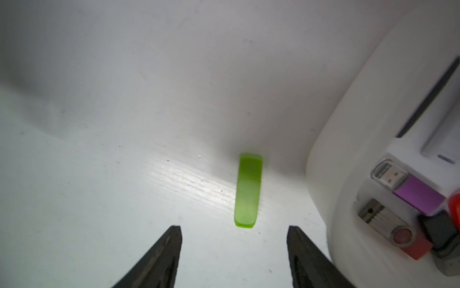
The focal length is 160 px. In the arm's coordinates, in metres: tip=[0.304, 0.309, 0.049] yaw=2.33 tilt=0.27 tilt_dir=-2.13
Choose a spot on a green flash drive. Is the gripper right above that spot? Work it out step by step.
Green flash drive: at (250, 171)
Going straight down, the gripper lands at: (232, 203)
Offset right in the image ≈ 0.013 m
Offset up in the image ≈ 0.025 m
Image right, in the arm's axes = (cos(yaw), sin(yaw)) = (cos(2.33), sin(2.33)) = (-0.688, 0.725)
Image up, in the arm's axes = (-sin(yaw), cos(yaw)) = (-0.725, -0.688)
Move = offset right * image right + offset up * image up = 0.013 * (-0.688, 0.725) + 0.025 * (-0.725, -0.688) = (-0.027, -0.008) m
New position = tip + move = (0.304, 0.309) + (-0.027, -0.008) = (0.277, 0.301) m
Length of the move = sqrt((-0.027)^2 + (-0.008)^2) = 0.028 m
Lined up (within 0.02 m)? 0.028 >= 0.02, so no
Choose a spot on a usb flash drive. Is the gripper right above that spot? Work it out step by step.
Usb flash drive: at (408, 187)
Going straight down, the gripper lands at: (232, 203)
Offset right in the image ≈ 0.127 m
Offset up in the image ≈ 0.017 m
Image right, in the arm's axes = (cos(yaw), sin(yaw)) = (cos(2.33), sin(2.33)) = (-0.688, 0.725)
Image up, in the arm's axes = (-sin(yaw), cos(yaw)) = (-0.725, -0.688)
Move = offset right * image right + offset up * image up = 0.127 * (-0.688, 0.725) + 0.017 * (-0.725, -0.688) = (-0.100, 0.080) m
New position = tip + move = (0.304, 0.309) + (-0.100, 0.080) = (0.204, 0.389) m
Length of the move = sqrt((-0.100)^2 + 0.080^2) = 0.128 m
Lined up (within 0.02 m)? 0.128 >= 0.02, so no
